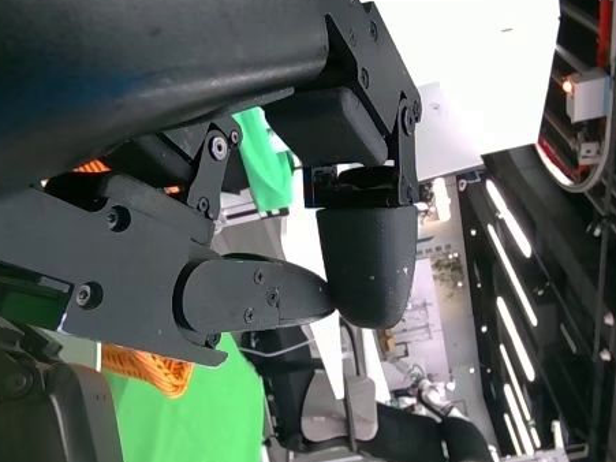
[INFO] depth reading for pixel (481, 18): 2.0 meters
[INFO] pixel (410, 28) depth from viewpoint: 2.0 meters
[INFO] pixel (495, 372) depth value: 6.1 meters
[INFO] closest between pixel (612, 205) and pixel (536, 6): pixel (536, 6)
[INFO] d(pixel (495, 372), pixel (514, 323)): 0.6 meters
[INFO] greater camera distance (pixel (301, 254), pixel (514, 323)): pixel (514, 323)
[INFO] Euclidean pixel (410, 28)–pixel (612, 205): 3.7 meters
